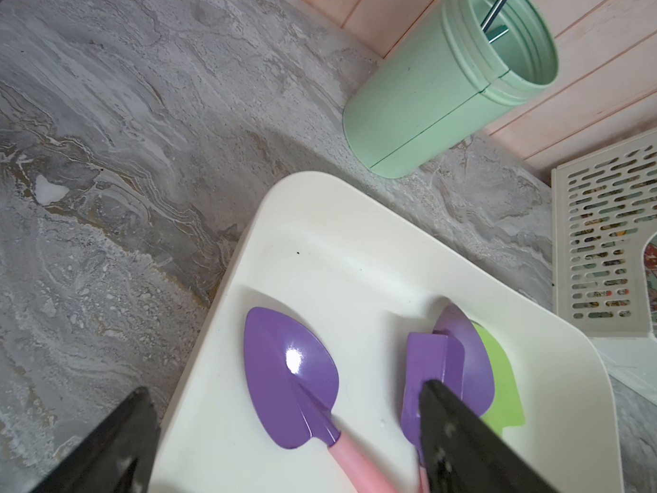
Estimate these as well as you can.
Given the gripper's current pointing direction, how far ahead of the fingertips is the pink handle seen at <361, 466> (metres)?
0.072
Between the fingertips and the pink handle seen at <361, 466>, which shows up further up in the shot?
the fingertips
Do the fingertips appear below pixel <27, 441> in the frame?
no
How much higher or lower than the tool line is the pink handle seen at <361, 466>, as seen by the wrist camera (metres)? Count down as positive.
0.178
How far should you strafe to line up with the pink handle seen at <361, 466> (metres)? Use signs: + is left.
-0.055
